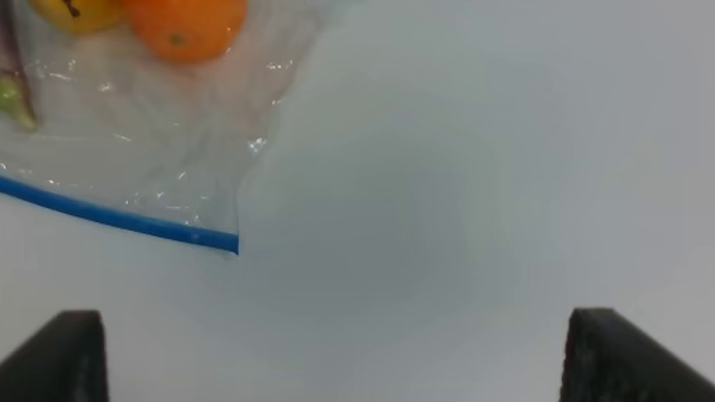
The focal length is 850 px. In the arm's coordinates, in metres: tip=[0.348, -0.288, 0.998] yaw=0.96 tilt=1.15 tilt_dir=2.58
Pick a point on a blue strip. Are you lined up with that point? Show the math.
Blue strip: pixel (124, 219)
Spot straight below the gripper: below the picture
Offset right in the picture ≈ -0.112 m
Offset up in the picture ≈ 0.227 m
Picture right, in the arm's axes = (cos(yaw), sin(yaw)) = (cos(0.96), sin(0.96)) = (0.574, 0.819)
Picture up, in the arm's axes = (-sin(yaw), cos(yaw)) = (-0.819, 0.574)
Move = offset right * picture right + offset up * picture up = -0.112 * (0.574, 0.819) + 0.227 * (-0.819, 0.574) = (-0.250, 0.039) m
New position = tip + move = (0.348, -0.288) + (-0.250, 0.039) = (0.098, -0.249) m
Length of the move = sqrt((-0.250)^2 + 0.039^2) = 0.253 m
Lined up (within 0.02 m)? 0.253 >= 0.02, so no
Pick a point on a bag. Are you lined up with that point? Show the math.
Bag: pixel (111, 100)
Spot straight below the gripper: below the picture
Offset right in the picture ≈ -0.131 m
Offset up in the picture ≈ 0.317 m
Picture right, in the arm's axes = (cos(yaw), sin(yaw)) = (cos(0.96), sin(0.96)) = (0.574, 0.819)
Picture up, in the arm's axes = (-sin(yaw), cos(yaw)) = (-0.819, 0.574)
Move = offset right * picture right + offset up * picture up = -0.131 * (0.574, 0.819) + 0.317 * (-0.819, 0.574) = (-0.335, 0.075) m
New position = tip + move = (0.348, -0.288) + (-0.335, 0.075) = (0.013, -0.213) m
Length of the move = sqrt((-0.335)^2 + 0.075^2) = 0.343 m
Lined up (within 0.02 m)? 0.343 >= 0.02, so no
